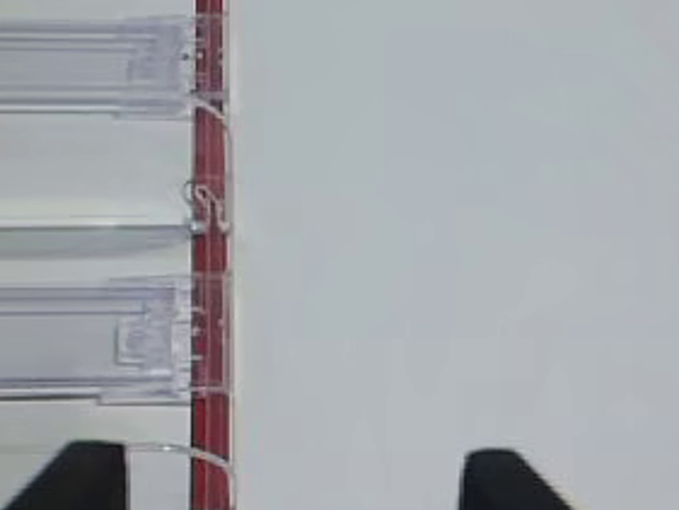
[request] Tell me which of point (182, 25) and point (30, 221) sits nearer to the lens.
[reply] Of point (182, 25) and point (30, 221), nearest the camera position is point (30, 221).
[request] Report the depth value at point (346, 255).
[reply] Measured from the camera, point (346, 255) is 36cm away.
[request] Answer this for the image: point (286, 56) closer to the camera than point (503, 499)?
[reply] nope
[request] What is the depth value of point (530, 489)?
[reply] The camera's distance to point (530, 489) comes out to 11cm.
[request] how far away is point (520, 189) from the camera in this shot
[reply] Point (520, 189) is at a depth of 38cm.
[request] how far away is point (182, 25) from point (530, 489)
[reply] As the crow flies, point (530, 489) to point (182, 25) is 33cm.
